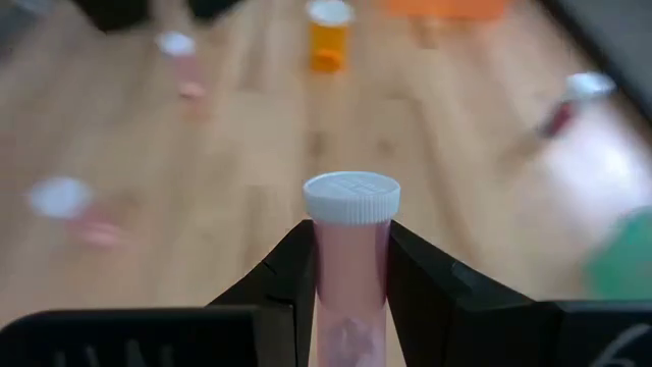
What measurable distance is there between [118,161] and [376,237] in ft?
0.977

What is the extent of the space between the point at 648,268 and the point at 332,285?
21.8cm

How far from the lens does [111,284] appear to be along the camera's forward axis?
0.769 feet

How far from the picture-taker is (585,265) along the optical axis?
0.818 feet

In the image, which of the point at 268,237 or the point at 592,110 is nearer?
the point at 268,237

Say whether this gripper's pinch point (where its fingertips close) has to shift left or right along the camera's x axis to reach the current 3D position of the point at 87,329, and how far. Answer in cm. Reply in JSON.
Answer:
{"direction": "left", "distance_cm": 3.5}

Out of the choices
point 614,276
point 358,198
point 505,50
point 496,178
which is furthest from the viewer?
point 505,50

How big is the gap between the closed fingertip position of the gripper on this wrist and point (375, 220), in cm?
3.2

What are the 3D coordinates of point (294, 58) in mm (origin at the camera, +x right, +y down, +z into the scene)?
(-35, -146, 399)

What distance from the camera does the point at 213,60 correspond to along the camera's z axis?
0.393m

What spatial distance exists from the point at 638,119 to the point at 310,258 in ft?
1.431

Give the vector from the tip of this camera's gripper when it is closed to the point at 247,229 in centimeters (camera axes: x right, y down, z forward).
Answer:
(-7.1, 2.1, 15.3)

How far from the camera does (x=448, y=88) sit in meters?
0.372

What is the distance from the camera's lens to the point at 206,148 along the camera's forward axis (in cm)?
31.1

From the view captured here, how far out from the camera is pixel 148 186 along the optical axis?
0.285 meters

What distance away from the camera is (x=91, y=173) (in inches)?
11.48

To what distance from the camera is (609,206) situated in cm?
28.3

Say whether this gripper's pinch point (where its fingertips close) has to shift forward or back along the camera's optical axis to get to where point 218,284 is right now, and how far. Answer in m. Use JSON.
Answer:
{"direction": "forward", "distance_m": 0.127}

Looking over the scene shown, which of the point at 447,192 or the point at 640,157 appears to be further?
the point at 640,157

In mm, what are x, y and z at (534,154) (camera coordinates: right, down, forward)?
(202, -25, 315)

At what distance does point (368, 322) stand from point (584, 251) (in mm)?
259

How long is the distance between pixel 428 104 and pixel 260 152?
0.185 meters

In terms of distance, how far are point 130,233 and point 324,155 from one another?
17.3 cm

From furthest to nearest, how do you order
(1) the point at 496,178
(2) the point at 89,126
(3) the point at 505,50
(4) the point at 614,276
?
(3) the point at 505,50 > (2) the point at 89,126 > (1) the point at 496,178 > (4) the point at 614,276

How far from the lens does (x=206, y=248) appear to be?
0.829ft

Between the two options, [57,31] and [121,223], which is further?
[57,31]

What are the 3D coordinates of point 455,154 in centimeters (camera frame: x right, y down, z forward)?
(12.5, -2.4, 31.3)
